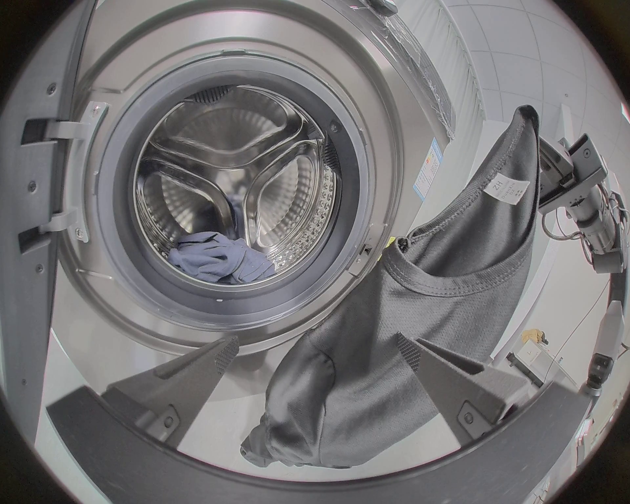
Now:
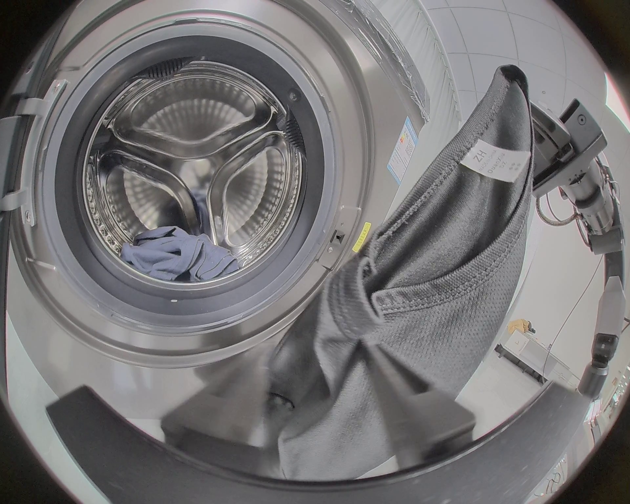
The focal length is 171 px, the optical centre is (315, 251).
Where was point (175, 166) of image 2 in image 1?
[210, 173]
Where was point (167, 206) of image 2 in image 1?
[203, 209]
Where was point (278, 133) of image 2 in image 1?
[309, 142]
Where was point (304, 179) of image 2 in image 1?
[338, 198]
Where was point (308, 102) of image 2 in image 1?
[347, 134]
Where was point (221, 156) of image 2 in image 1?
[256, 164]
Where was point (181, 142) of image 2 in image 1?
[217, 152]
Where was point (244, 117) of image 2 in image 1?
[276, 127]
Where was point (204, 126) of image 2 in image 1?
[238, 135]
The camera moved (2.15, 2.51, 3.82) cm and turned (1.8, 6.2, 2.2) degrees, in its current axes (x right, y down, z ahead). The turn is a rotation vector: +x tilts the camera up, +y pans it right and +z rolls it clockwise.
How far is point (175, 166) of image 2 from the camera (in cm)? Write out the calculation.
In image 1: (210, 173)
Lens distortion: too large to triangulate
Depth by eye ≈ 27.9 cm
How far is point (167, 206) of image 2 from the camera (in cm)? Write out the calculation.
In image 1: (203, 209)
Lens distortion: too large to triangulate
Depth by eye ≈ 32.1 cm
